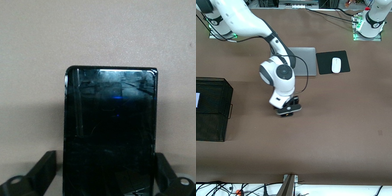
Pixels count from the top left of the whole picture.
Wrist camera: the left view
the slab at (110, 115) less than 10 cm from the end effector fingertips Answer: yes
